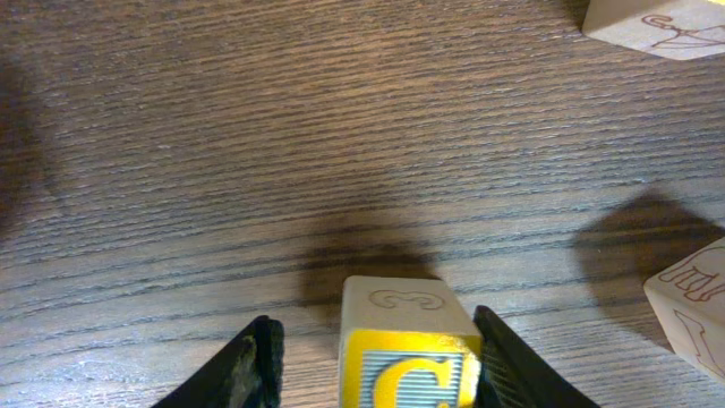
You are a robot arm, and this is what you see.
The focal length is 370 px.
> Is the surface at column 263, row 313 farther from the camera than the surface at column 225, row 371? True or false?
true
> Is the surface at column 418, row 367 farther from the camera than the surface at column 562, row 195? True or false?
false
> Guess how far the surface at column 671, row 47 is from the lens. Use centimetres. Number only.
9.1
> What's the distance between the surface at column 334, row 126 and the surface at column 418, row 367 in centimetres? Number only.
6.2
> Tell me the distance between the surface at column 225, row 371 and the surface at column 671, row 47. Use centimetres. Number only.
12.6
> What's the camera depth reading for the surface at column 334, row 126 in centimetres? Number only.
9.9
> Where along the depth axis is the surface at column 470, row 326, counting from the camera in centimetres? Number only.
8.1
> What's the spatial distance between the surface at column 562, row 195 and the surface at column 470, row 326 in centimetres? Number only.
5.0
